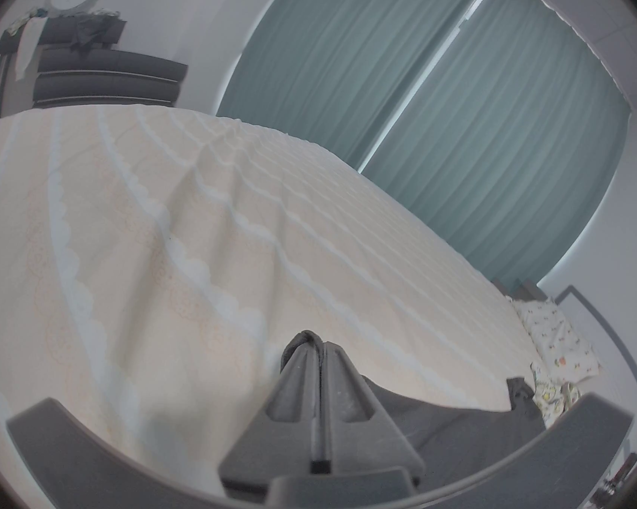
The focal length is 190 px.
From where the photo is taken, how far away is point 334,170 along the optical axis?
69.1 cm

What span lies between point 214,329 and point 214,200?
5.40 inches

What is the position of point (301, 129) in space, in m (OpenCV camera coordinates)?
(-0.138, -0.989, 1.373)

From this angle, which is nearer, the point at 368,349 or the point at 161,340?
the point at 161,340

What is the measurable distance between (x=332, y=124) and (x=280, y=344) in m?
1.558

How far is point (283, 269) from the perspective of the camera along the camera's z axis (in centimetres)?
17.0

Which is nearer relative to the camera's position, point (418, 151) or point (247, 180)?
point (247, 180)

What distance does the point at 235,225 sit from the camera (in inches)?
6.90

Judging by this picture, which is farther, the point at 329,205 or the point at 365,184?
the point at 365,184

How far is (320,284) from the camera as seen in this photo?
18.4 cm

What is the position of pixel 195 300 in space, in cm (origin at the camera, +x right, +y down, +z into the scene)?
(-7.6, 2.9, 10.7)

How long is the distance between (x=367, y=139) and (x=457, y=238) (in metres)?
1.000

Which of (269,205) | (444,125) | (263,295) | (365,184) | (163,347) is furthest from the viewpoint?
(444,125)

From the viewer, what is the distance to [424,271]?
0.384 m

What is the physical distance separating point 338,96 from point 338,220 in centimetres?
140.1

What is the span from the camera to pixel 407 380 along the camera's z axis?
0.483 ft

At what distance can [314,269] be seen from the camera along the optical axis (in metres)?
0.196

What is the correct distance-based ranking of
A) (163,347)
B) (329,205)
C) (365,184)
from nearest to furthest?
(163,347) → (329,205) → (365,184)

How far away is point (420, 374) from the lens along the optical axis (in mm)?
161

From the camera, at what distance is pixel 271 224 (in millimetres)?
207

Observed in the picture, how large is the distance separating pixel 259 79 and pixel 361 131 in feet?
3.435

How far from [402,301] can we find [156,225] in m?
0.277

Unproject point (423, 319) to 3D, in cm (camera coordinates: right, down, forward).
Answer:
(14.2, 9.0, 23.9)
